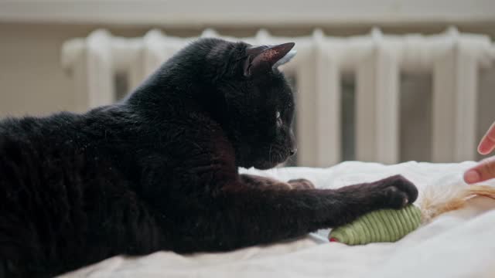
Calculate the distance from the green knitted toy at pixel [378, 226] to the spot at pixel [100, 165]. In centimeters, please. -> 32.2 centimeters
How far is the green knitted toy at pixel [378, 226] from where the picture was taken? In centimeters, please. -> 89.9 centimeters
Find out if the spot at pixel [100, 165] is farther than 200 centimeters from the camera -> no
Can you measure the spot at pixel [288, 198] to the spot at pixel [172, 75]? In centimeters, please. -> 22.7 centimeters
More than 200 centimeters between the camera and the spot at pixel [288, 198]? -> no
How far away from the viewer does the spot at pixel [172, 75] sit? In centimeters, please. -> 101.1 centimeters
